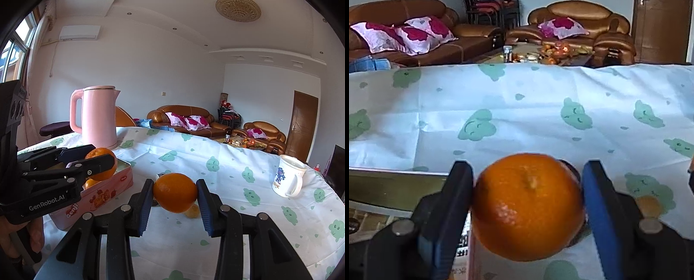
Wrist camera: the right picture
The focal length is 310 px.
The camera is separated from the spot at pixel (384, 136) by 36.6 centimeters.
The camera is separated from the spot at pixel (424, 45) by 253.5 centimeters.
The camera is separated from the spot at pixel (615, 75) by 49.1 centimeters.
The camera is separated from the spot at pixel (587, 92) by 46.9 centimeters.
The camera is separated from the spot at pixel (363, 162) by 31.0 centimeters.
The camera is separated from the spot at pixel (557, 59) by 209.4 centimeters.
